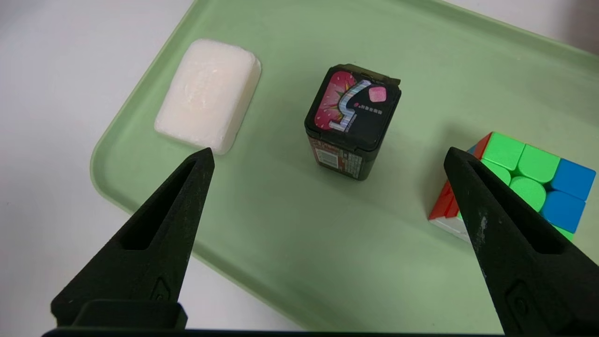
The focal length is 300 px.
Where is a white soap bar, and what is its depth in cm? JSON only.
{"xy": [208, 95], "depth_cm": 23.2}
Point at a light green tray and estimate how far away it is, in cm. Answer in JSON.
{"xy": [290, 243], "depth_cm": 22.7}
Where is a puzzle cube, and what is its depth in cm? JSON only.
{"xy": [523, 187], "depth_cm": 16.1}
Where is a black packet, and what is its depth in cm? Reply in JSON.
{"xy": [352, 117], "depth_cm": 15.8}
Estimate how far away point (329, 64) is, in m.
0.256
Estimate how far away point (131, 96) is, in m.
0.259
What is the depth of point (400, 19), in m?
0.257
